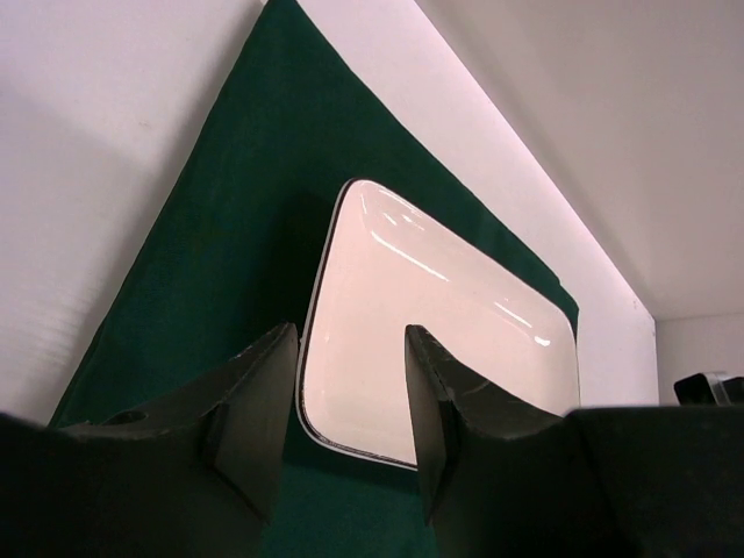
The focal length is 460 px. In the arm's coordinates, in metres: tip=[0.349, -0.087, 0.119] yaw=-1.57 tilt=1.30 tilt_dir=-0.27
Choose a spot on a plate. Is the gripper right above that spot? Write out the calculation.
Plate: pixel (442, 327)
Spot straight below the gripper: (211, 366)
Offset right in the image ~ 0.168 m
Offset up in the image ~ 0.041 m
Image right, in the arm's axes = (cos(yaw), sin(yaw)) = (cos(-1.57), sin(-1.57)) = (0.001, -1.000)
Image up, in the arm's axes = (-sin(yaw), cos(yaw)) = (1.000, 0.001)
Move = offset right * image right + offset up * image up = 0.168 * (0.001, -1.000) + 0.041 * (1.000, 0.001) = (0.041, -0.168) m
New position = tip + move = (0.349, -0.087) + (0.041, -0.168) = (0.390, -0.255) m
Length of the move = sqrt(0.041**2 + (-0.168)**2) = 0.173 m
Lined up (within 0.02 m)? 0.173 >= 0.02, so no
